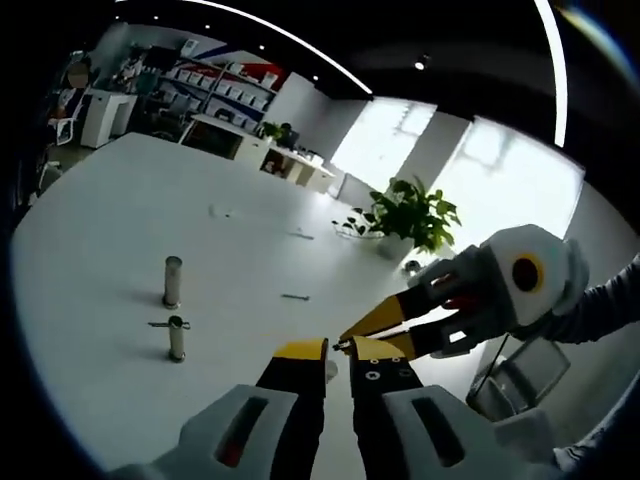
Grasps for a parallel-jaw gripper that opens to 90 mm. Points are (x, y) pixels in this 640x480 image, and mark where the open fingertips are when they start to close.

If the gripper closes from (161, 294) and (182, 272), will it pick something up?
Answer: Yes

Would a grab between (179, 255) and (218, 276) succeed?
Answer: No

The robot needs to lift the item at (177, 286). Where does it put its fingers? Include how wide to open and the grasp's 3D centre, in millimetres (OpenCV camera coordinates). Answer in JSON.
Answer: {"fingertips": [[155, 279], [188, 285]], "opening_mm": 42, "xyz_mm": [-180, 42, 182]}

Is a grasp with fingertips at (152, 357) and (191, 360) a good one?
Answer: No

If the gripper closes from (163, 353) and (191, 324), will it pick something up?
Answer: Yes

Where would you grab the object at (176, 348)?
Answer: [[160, 320], [196, 361]]

